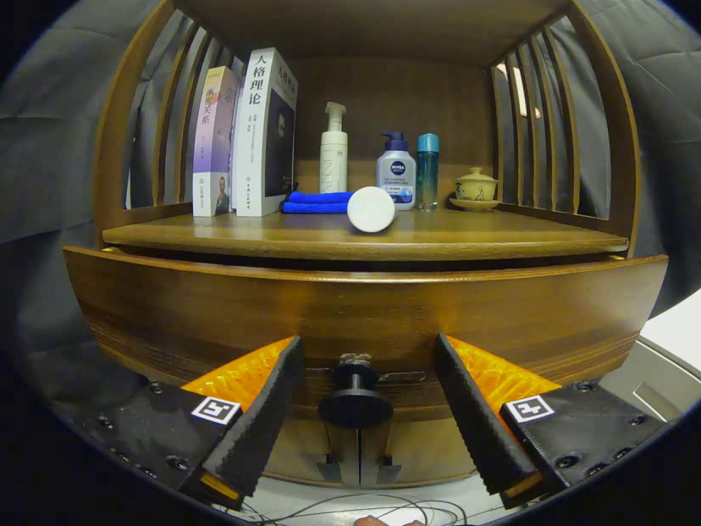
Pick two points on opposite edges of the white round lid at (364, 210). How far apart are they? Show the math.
Real size ≈ 3.7 cm
Edges: (347, 210), (395, 210)
Apparent size = 395 − 347 = 48 px
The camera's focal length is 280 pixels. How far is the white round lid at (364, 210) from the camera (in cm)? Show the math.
Depth = focal length × real size ÷ apparent size = 280 × 3.7 ÷ 48 = 21.6 cm
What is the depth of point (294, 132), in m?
0.445
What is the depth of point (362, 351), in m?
0.145
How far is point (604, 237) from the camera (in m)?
0.200
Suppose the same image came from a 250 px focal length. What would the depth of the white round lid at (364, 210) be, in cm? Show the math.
Depth = focal length × real size ÷ apparent size = 250 × 3.7 ÷ 48 = 19.3 cm
